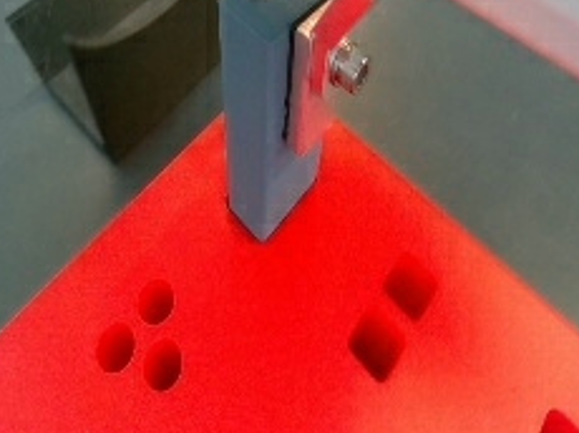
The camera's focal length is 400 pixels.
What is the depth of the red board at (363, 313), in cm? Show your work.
Actual size ≈ 21.8 cm
Edge pixels: (21, 313), (555, 313)
Size in the image = 555 − 21 = 534 px
Depth = focal length × actual size ÷ size in the image = 400 × 21.8 ÷ 534 = 16.3 cm
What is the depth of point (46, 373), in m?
0.149
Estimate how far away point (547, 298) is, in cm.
21.5
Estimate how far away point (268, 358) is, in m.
0.152
